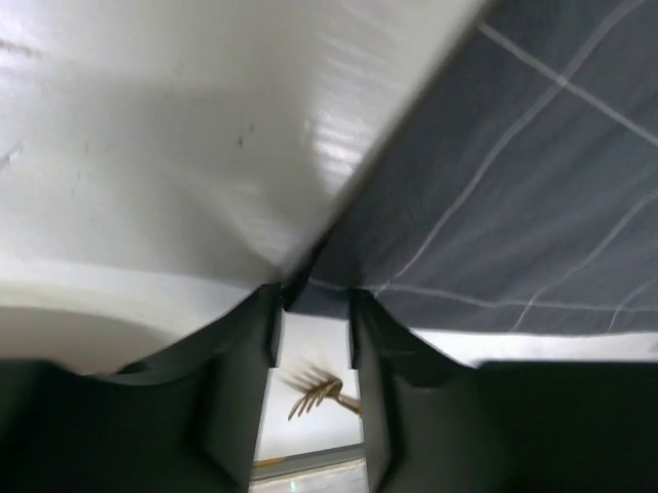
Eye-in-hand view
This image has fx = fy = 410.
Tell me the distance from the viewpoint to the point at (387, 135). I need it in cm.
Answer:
10.8 cm
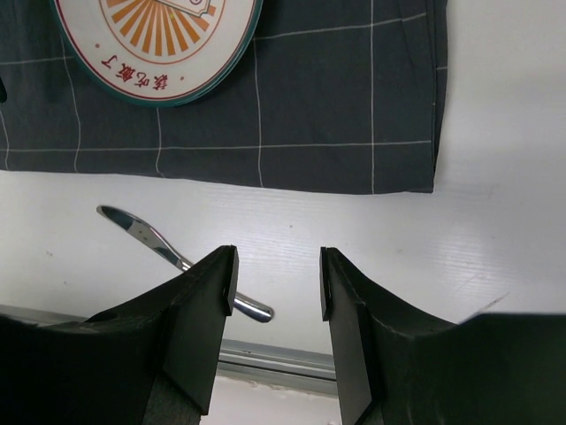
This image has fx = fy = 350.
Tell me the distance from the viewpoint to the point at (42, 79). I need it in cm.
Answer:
34.5 cm
